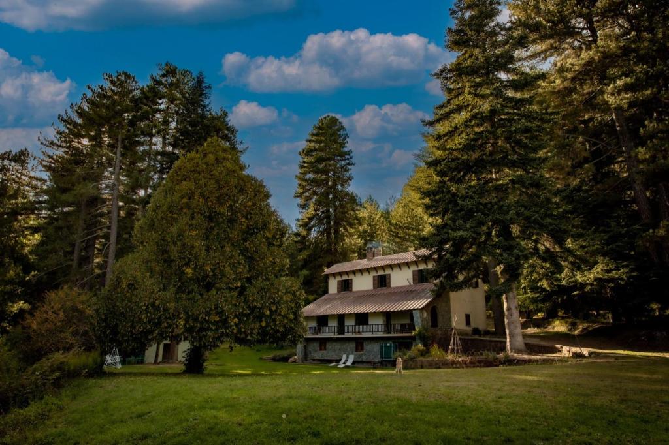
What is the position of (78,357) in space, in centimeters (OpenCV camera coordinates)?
(-1041, 549, 1697)

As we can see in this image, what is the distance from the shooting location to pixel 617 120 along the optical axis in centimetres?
2662

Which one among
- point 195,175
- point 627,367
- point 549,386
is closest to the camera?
point 549,386

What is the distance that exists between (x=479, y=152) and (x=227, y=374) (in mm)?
18862

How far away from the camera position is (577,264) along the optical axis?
23391mm

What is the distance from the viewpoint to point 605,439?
7980 millimetres

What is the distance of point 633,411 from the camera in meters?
9.40

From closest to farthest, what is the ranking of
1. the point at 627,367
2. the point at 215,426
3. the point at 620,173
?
the point at 215,426 → the point at 627,367 → the point at 620,173

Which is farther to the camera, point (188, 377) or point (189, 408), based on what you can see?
point (188, 377)

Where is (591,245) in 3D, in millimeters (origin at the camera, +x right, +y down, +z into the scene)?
(15216, 1334, 24672)

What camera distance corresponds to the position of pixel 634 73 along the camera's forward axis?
23.0m

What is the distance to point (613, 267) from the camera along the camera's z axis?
24.8 metres

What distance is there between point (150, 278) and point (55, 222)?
23.5 m

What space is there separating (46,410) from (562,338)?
3117 centimetres

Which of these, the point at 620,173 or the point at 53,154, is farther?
the point at 53,154

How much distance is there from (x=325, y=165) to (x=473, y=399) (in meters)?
43.9

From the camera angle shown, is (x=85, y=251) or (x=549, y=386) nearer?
(x=549, y=386)

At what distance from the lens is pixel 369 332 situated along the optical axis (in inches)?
1344

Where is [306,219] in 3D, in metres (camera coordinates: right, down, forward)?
(-3.47, -0.36, 50.94)

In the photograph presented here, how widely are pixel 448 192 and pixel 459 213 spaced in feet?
5.36

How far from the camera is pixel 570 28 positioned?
89.0 ft

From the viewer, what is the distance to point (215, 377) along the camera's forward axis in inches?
683

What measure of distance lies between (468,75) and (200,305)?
2087 centimetres
